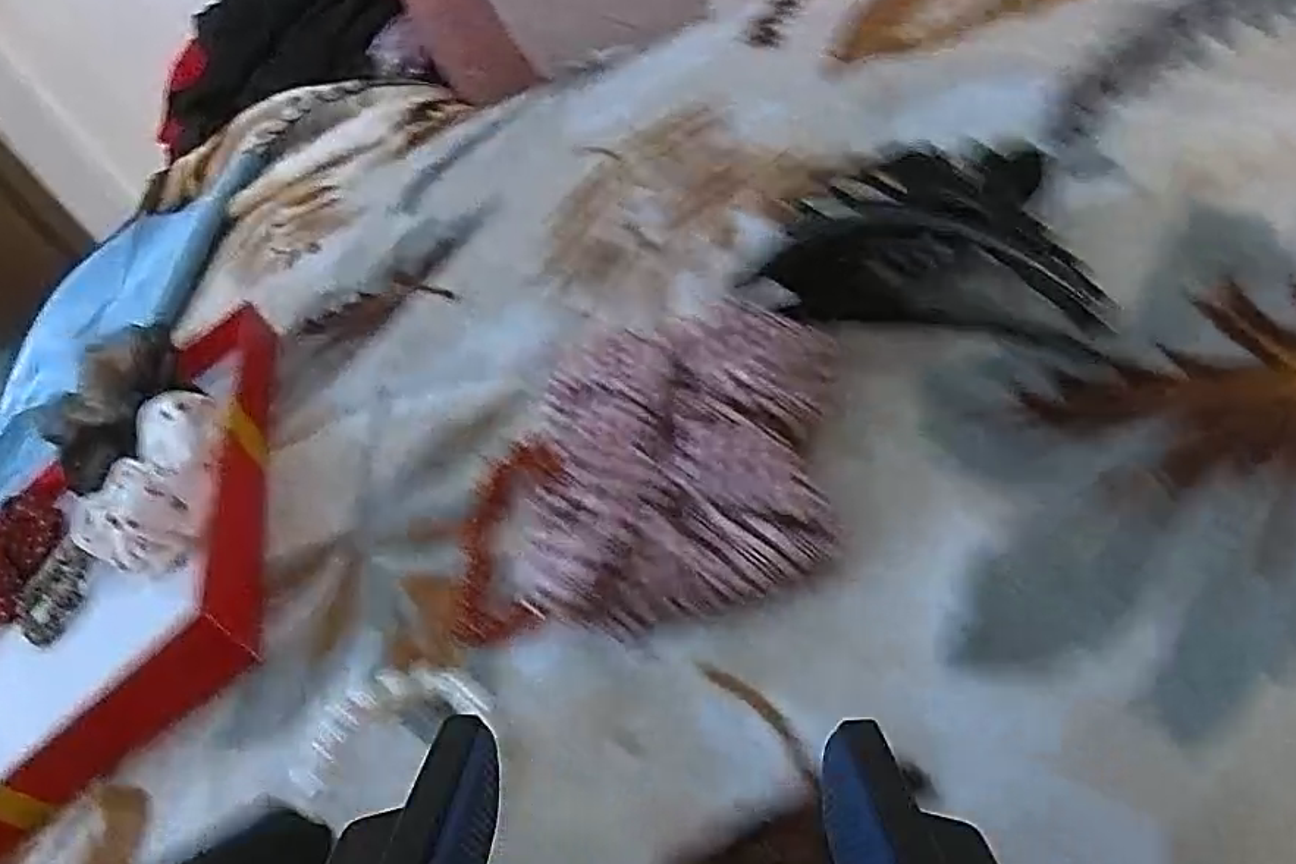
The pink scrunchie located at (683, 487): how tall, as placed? It's 2.5 cm tall.
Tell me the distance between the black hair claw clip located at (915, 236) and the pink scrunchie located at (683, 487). ~8.7 cm
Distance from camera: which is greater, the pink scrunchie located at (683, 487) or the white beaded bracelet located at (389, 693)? The white beaded bracelet is deeper.
